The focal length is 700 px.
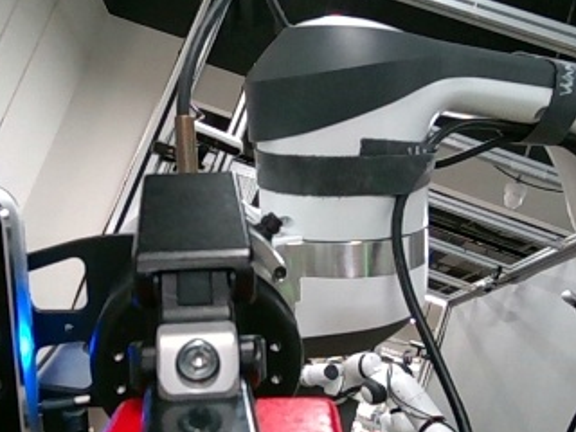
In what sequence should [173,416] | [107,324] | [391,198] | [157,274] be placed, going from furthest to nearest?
1. [391,198]
2. [107,324]
3. [157,274]
4. [173,416]

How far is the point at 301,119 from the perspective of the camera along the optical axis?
15.23 inches

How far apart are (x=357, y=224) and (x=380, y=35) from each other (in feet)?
0.35

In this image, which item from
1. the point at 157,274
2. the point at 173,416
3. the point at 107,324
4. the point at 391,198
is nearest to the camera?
the point at 173,416

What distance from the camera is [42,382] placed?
20.9 cm

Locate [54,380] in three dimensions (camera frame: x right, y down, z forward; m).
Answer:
(-0.072, 0.051, 0.212)

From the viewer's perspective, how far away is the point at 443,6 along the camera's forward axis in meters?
1.34

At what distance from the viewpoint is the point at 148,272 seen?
14.8 cm

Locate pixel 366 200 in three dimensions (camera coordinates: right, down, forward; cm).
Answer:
(4.3, -0.8, 39.1)

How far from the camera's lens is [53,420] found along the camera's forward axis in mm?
207

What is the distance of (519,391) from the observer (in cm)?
235.6

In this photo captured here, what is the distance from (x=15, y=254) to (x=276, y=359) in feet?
0.27

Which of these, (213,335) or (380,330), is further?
(380,330)

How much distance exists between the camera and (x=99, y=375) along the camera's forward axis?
18.0 centimetres

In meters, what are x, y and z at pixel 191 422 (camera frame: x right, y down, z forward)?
(-0.017, 0.035, 0.118)

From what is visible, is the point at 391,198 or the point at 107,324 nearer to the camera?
the point at 107,324

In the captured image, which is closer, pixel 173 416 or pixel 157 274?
pixel 173 416

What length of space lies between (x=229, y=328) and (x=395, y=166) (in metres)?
0.27

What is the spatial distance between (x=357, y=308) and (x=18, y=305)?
23.4 cm

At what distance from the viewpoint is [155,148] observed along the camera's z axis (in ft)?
4.22

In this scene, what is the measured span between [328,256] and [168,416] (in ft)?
0.90

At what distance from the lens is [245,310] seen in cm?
17.0

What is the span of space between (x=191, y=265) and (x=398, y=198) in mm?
260
